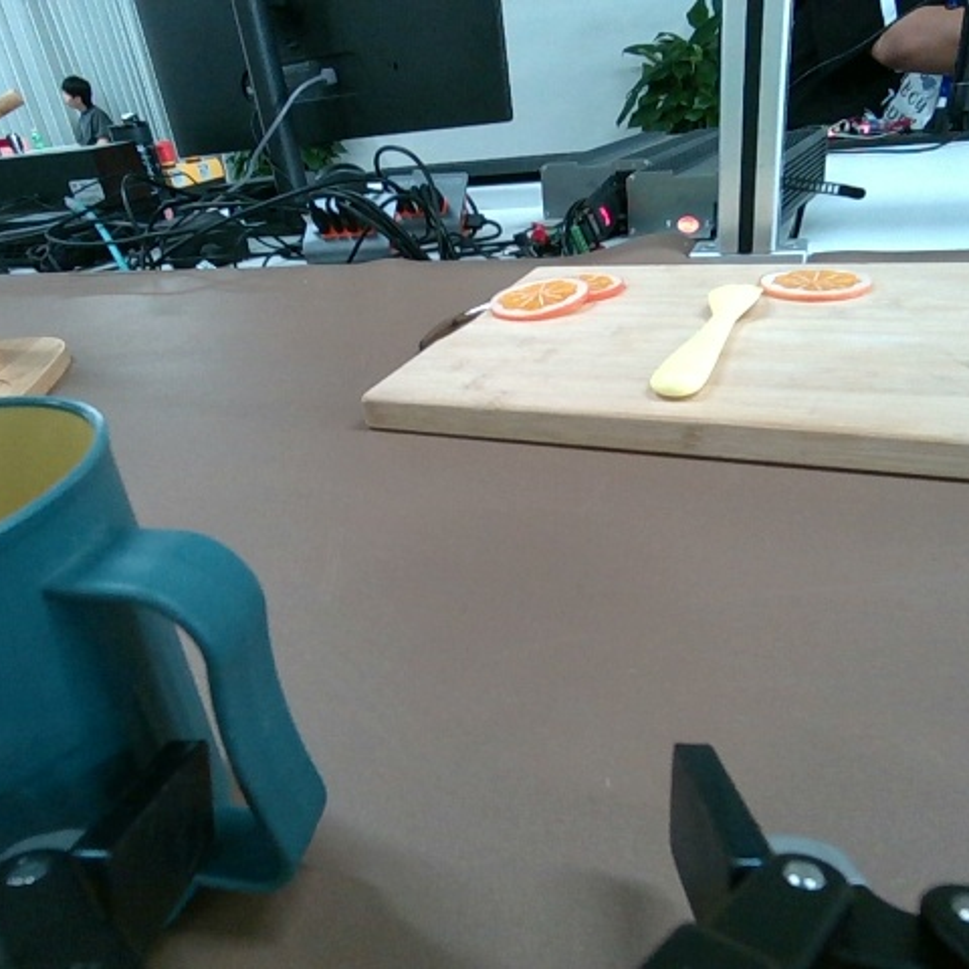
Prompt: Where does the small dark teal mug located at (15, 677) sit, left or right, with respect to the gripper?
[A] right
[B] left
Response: [B]

